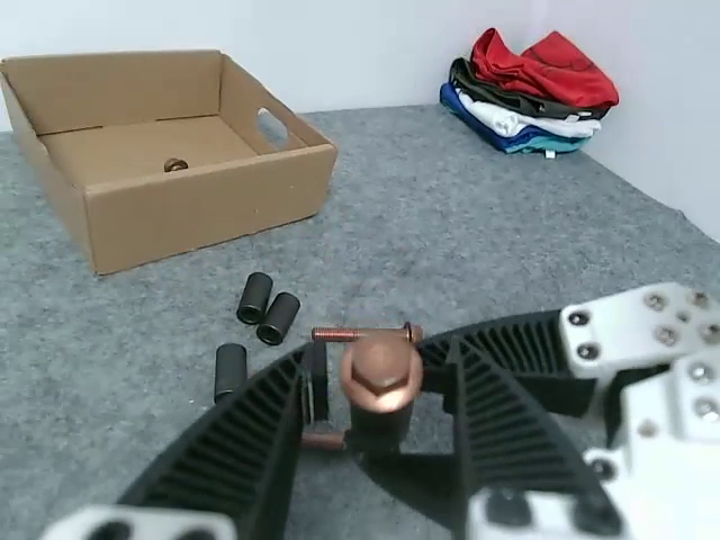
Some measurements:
Depth estimate for the point at (356, 253), please. Measure in inches.
16.6 in

Tell me which of the point at (318, 164) and the point at (367, 187) sits nearer to the lens.
the point at (318, 164)

Roughly how much farther back than the point at (107, 255) is the point at (717, 235) in inches?
10.9 in

Looking at this photo, what's the depth of the point at (173, 515) in inches?
2.8 in

What is the distance between the camera and the point at (401, 109) in inches?
26.5 in

Please compute the straight-line distance between the point at (318, 164) and the point at (717, 235). Measure in inches.
19.8 in

